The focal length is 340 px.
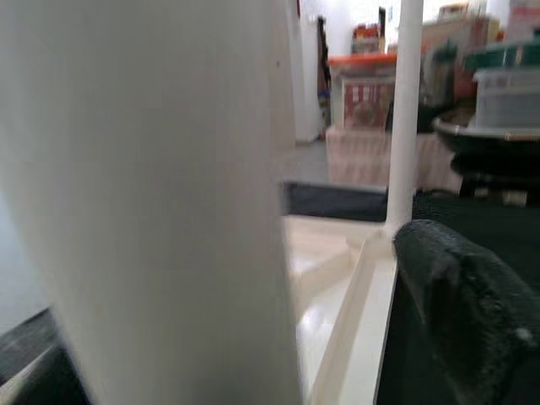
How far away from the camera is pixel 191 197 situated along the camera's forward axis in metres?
0.061

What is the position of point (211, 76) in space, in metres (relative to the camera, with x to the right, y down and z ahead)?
(-0.010, -0.021, 0.059)

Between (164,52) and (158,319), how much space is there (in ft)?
0.156

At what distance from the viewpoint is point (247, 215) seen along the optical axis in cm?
6.9

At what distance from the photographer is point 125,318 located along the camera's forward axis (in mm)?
64

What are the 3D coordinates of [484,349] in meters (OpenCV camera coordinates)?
(0.039, 0.027, 0.062)

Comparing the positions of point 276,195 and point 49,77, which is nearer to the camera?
point 49,77

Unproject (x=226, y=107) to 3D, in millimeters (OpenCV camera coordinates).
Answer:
(-8, -17, 62)

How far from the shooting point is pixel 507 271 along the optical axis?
0.065 m

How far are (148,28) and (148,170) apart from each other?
23 millimetres

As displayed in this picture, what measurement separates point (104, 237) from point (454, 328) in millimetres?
69

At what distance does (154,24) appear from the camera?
56 mm

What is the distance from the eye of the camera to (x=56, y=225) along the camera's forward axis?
0.203 feet

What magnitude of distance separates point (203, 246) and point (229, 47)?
3.6 centimetres

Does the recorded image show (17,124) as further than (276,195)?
No

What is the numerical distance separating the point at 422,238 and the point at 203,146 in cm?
6.0

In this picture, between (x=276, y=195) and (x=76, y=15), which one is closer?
(x=76, y=15)

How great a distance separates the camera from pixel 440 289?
71 mm

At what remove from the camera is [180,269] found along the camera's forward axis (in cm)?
6.3

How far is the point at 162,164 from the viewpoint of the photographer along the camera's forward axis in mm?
58
